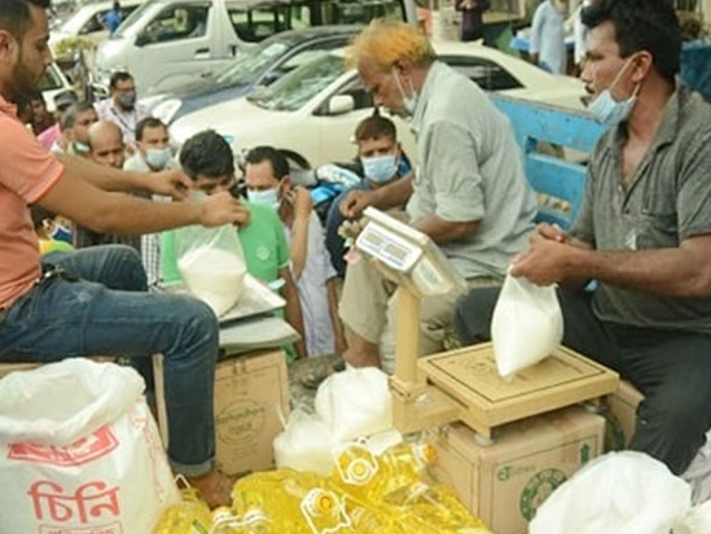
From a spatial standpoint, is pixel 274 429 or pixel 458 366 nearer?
pixel 458 366

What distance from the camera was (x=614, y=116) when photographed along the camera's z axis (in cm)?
287

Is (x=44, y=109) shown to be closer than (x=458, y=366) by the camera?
No

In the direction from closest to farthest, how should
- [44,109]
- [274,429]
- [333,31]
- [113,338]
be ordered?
[113,338], [274,429], [44,109], [333,31]

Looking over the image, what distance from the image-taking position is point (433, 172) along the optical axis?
11.3 ft

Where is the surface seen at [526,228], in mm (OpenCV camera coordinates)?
(658, -149, 3581)

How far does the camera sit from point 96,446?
2.26 meters

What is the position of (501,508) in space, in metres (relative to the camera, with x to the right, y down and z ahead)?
(0.40, 0.66, 2.55)

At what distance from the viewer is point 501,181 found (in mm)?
3489

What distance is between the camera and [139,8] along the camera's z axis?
13899 millimetres

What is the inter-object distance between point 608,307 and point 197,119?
6207 mm

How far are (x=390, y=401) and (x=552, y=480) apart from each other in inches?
24.5

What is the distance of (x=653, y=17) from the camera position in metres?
2.74

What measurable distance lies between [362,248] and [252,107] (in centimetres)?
631

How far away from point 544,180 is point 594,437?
168 centimetres

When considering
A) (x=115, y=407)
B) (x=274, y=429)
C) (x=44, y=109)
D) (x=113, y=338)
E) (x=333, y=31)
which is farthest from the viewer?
(x=333, y=31)

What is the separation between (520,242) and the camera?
356 cm

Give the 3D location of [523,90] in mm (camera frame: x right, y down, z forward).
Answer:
(1504, -1584, 8345)

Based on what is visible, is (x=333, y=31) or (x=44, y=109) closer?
(x=44, y=109)

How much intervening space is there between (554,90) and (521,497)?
6.44 meters

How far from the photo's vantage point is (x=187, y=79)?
12.4 meters

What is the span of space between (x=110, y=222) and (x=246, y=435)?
99 centimetres

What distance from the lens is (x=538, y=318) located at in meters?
2.56
